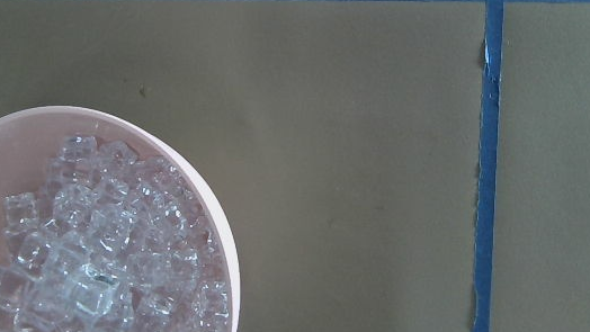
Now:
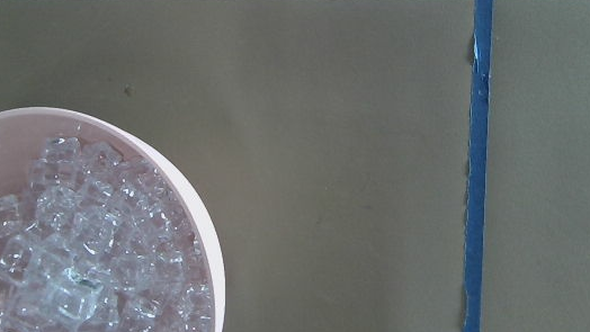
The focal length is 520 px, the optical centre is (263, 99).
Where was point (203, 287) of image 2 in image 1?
[217, 284]
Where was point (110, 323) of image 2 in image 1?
[125, 319]
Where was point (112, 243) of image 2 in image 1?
[127, 241]
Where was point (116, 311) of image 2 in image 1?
[131, 307]
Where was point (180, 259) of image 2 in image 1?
[195, 257]
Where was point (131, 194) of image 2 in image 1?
[147, 192]
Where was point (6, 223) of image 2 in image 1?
[23, 220]
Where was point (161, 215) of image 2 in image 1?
[176, 213]
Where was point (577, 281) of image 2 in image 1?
[585, 283]
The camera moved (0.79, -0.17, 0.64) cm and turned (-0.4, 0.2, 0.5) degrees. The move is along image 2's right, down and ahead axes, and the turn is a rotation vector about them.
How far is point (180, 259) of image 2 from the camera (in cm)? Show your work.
In image 1: (195, 257)
Lens distortion: small
Without the rotation = (195, 257) rotated by (0.4, -0.2, -0.5) degrees = (195, 254)
Shift in x = 195 - 180 = 15 px
Pixels from centre = 195 - 263 = -68 px
Depth = (focal length * move right - pixels from centre * move ahead) / shift = (520 * 0.79 - (-68) * 0.64) / 15 = (410.8 - (-43.52)) / 15 = 454.32 / 15 = 30.3 cm
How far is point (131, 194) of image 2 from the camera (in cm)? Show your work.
In image 1: (147, 192)
Lens distortion: small
Without the rotation = (147, 192) rotated by (0.4, -0.2, -0.5) degrees = (146, 189)
Shift in x = 146 - 131 = 15 px
Pixels from centre = 146 - 263 = -117 px
Depth = (focal length * move right - pixels from centre * move ahead) / shift = (520 * 0.79 - (-117) * 0.64) / 15 = (410.8 - (-74.88)) / 15 = 485.68 / 15 = 32.4 cm
